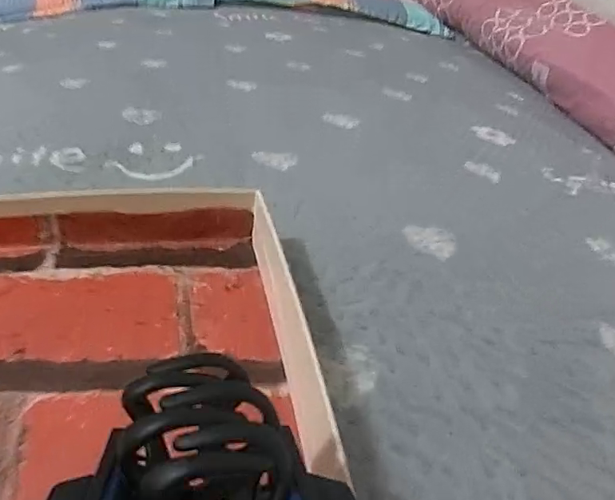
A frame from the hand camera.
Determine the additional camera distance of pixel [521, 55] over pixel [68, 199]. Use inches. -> ~25.6 in
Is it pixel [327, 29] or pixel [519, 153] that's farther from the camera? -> pixel [327, 29]
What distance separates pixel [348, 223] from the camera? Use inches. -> ~13.1 in
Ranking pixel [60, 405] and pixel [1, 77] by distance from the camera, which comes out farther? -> pixel [1, 77]
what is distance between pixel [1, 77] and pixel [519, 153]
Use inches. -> ~25.9 in
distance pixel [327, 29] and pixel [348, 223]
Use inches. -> ~30.0 in
